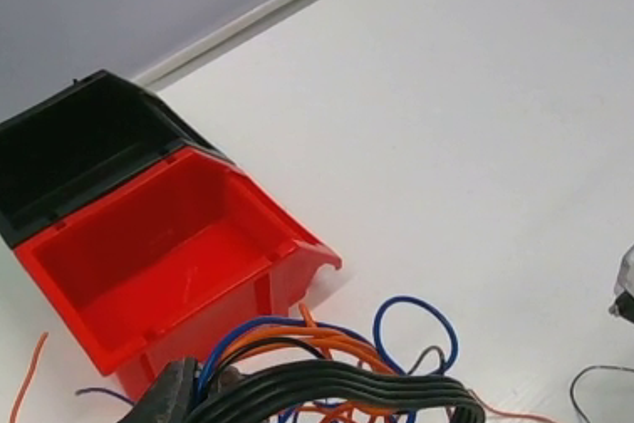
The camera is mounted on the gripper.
Left or right of the claw is the red bin at 166,250? Reply in plain English. Relative to the gripper, the red bin at 166,250 is on the left.
tcp to the red bin at 166,250 along the approach axis, how far
Roughly is fine. Reply in plain English. Along the tool axis, the red bin at 166,250 sits beyond the tool tip by 27 cm.
